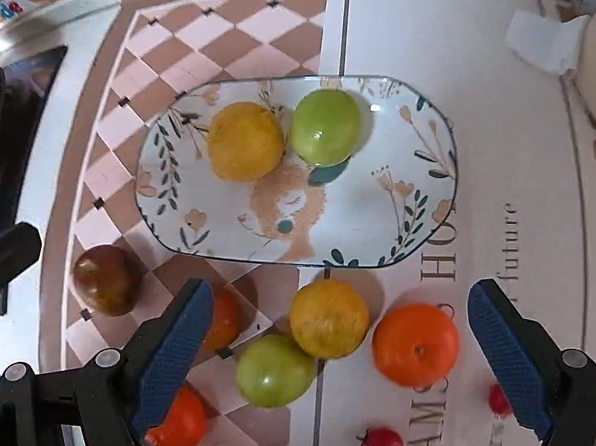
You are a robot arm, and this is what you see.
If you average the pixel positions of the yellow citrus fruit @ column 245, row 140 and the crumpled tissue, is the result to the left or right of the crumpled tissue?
Left
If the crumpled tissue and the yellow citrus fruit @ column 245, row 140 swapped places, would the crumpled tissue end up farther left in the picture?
Yes
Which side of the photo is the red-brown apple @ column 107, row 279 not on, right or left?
Right
